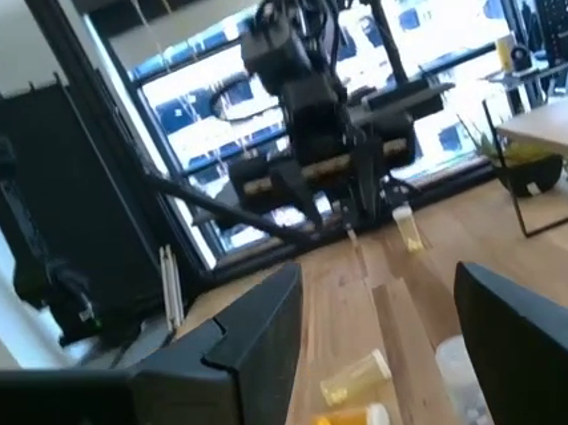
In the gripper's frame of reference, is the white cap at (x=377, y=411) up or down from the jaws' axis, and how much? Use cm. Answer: down: 20.5
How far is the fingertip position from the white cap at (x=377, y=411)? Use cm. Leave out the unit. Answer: 25.7
